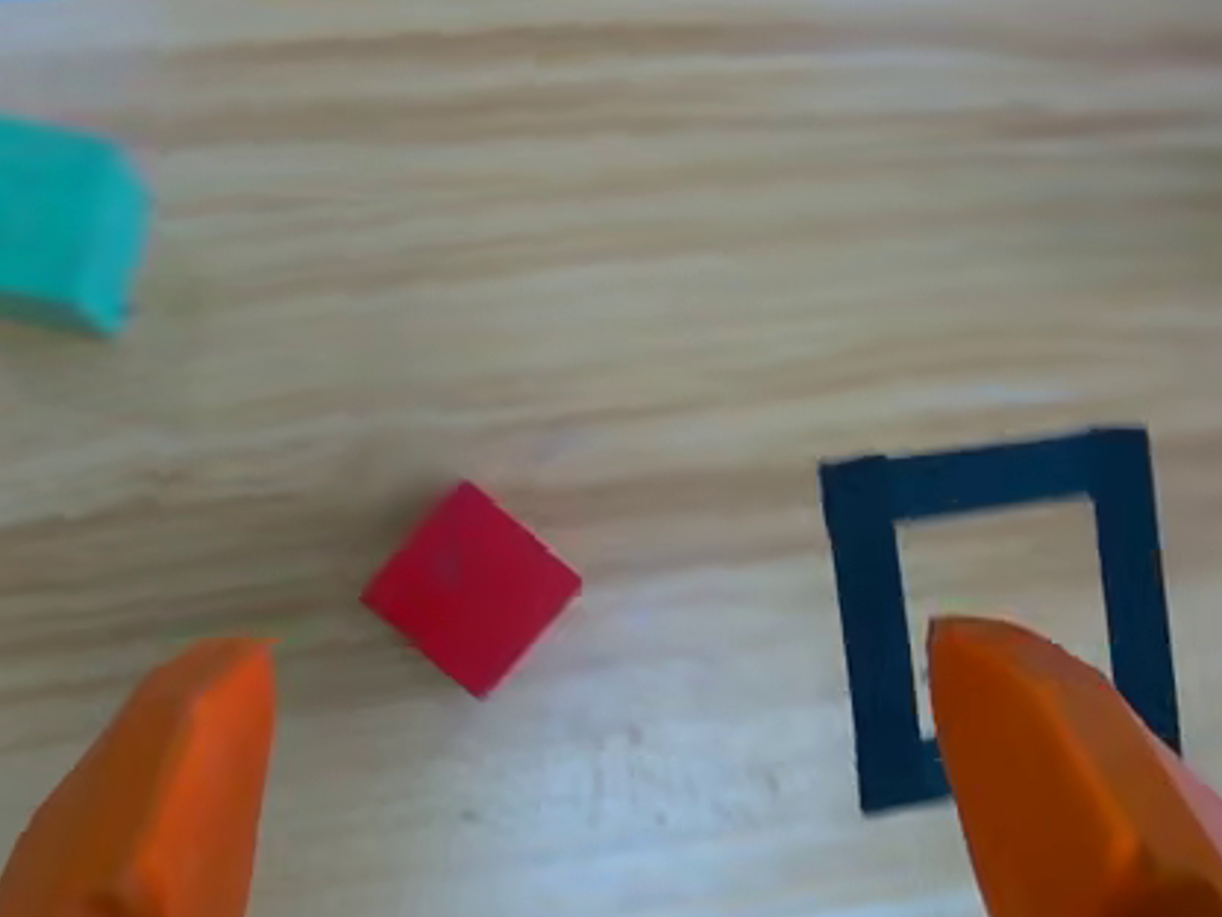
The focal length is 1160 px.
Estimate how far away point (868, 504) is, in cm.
33.6
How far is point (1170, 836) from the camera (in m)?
0.097
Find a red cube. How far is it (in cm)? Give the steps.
Position in the image: (468, 583)
Edge pixels: (418, 651), (526, 526)
Apparent span = √((526 - 418)² + (651 - 526)²) = 165 px
True span ≈ 4.0 cm
Distance from the camera = focal length · true span / apparent span = 1160 · 4.0 / 165 = 28.1 cm
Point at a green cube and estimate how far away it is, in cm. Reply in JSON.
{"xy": [27, 216], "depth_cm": 27.2}
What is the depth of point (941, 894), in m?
0.340
